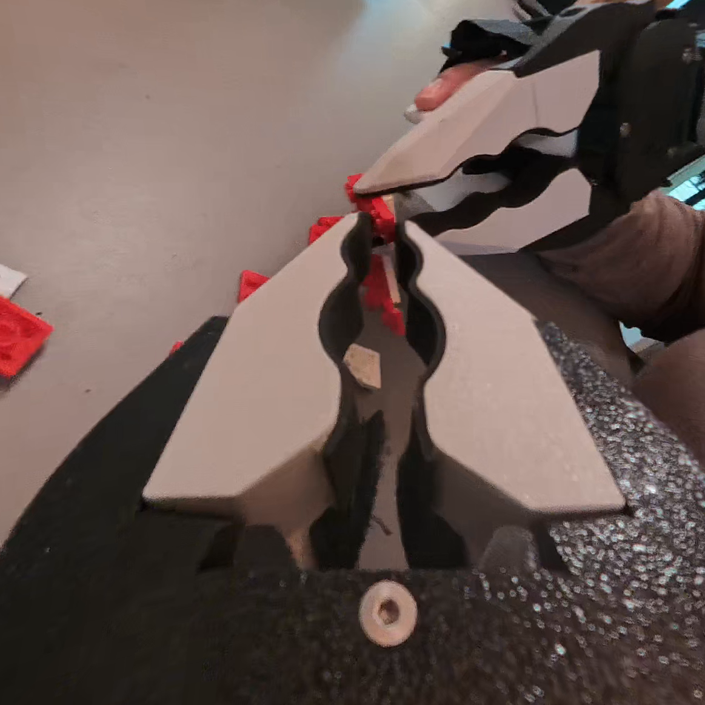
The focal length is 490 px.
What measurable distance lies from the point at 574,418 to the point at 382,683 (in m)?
0.045

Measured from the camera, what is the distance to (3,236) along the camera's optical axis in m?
0.143

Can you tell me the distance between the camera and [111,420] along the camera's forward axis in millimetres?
80

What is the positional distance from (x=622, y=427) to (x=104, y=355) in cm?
13.3

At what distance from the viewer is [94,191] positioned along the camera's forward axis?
0.542ft

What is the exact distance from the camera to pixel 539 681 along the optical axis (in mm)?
50

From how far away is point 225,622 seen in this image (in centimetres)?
5.5

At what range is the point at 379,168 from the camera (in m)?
0.148

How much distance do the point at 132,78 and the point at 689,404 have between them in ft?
1.083

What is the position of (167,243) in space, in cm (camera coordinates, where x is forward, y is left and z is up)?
(17.3, 6.5, 4.1)

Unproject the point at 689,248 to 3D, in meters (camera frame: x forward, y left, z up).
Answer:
(0.349, -0.258, 0.081)

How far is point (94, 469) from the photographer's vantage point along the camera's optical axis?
73 millimetres

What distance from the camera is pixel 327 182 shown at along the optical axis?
246mm

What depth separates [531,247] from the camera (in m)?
0.189

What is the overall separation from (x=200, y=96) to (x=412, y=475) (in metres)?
0.192

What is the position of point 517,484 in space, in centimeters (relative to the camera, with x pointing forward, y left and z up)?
(6.8, -2.3, -1.7)

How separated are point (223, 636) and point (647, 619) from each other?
0.042 meters
